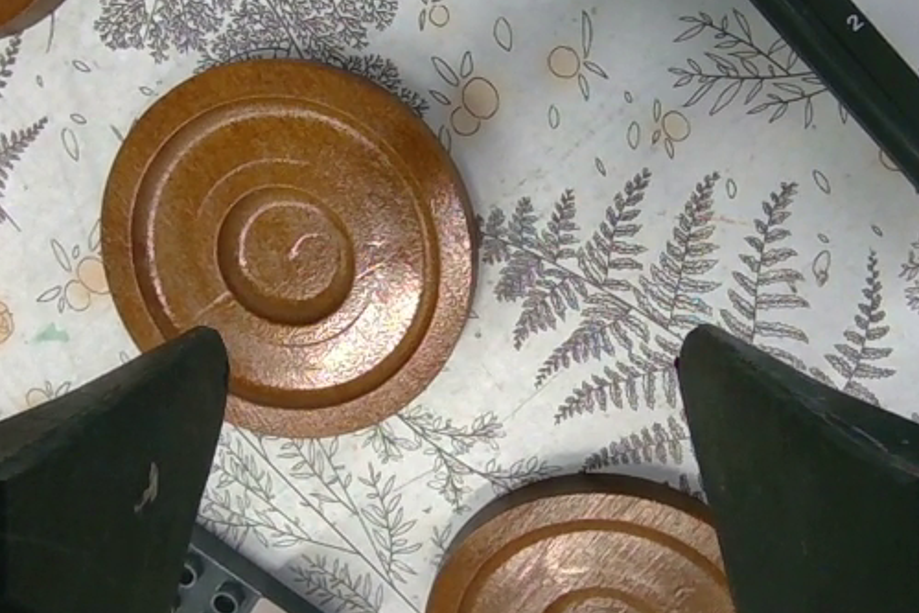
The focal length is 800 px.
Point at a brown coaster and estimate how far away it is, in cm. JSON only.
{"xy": [284, 203], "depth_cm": 22.3}
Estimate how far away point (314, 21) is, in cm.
21.9
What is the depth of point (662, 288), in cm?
22.0
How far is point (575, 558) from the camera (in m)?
0.23
